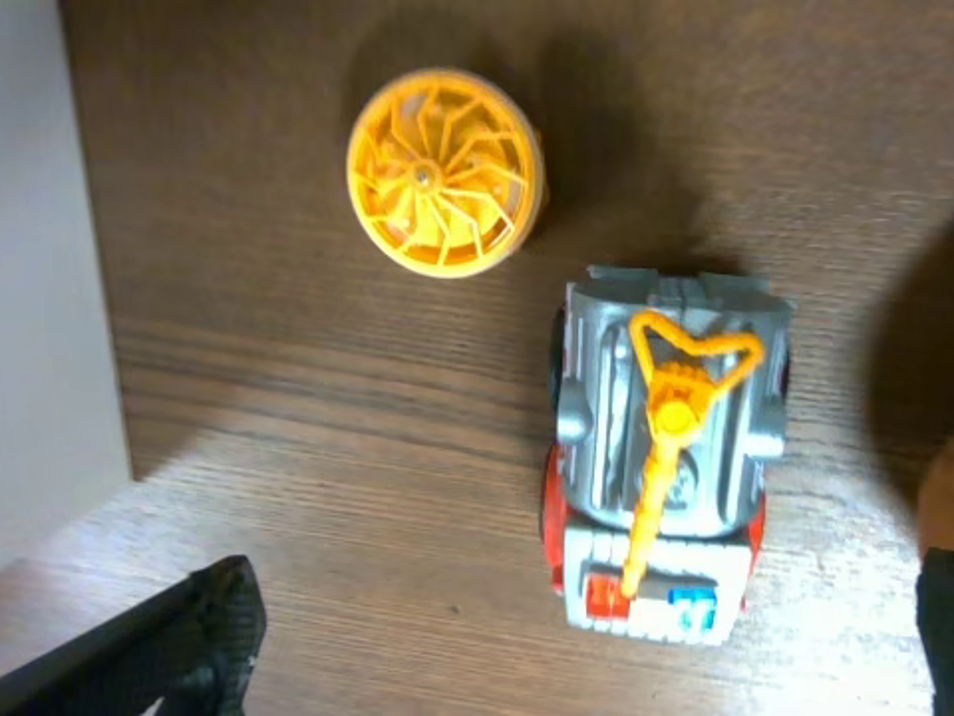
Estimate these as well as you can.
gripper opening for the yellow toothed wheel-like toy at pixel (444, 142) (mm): 52
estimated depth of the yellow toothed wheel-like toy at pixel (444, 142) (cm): 16.4
